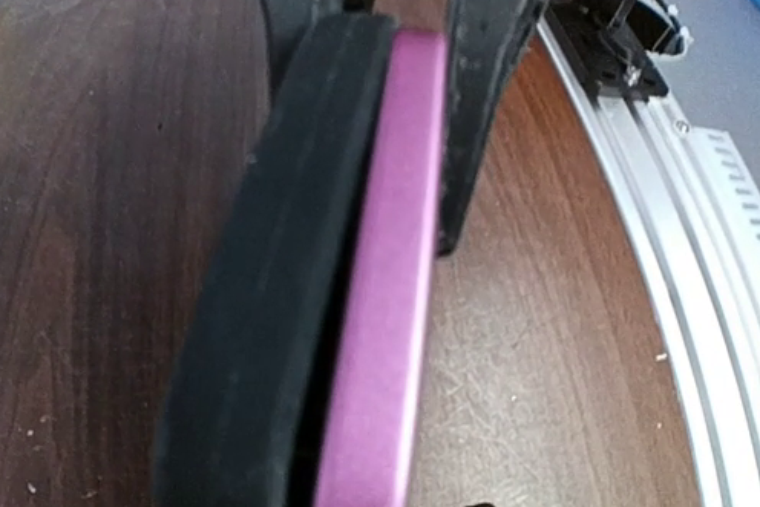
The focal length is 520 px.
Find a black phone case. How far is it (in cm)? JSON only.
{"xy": [236, 437], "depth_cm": 3.8}
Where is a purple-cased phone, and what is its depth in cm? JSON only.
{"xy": [365, 460], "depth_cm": 4.0}
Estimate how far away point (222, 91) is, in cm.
25.5
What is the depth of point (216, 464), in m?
0.04
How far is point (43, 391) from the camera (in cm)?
17.4
